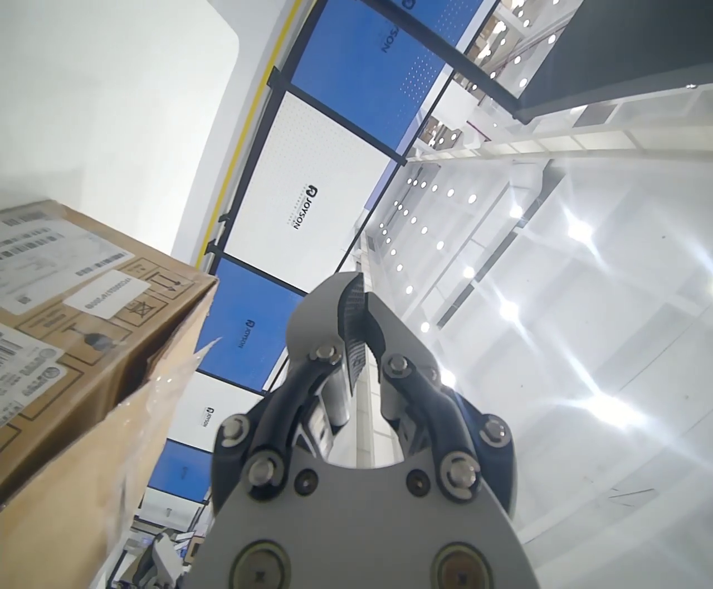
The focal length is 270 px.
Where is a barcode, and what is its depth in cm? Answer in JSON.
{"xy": [117, 256], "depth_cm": 21.2}
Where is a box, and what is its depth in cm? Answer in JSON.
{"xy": [90, 301], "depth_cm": 16.9}
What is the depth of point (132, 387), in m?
0.19
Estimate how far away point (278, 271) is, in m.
2.50
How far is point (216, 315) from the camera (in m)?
2.67
